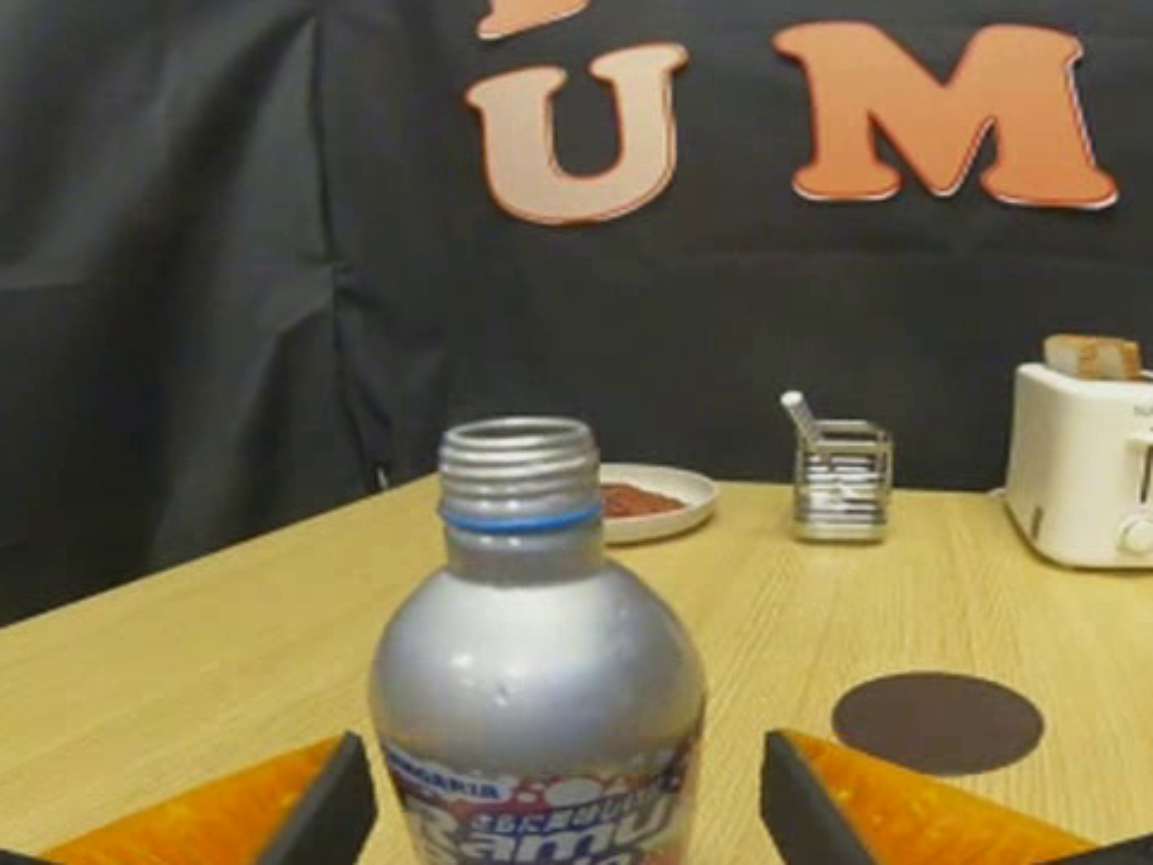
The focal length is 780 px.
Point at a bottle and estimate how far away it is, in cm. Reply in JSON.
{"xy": [534, 713], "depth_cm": 14.2}
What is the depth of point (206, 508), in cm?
107.8
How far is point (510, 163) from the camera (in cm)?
104.8
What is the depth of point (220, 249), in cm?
107.1
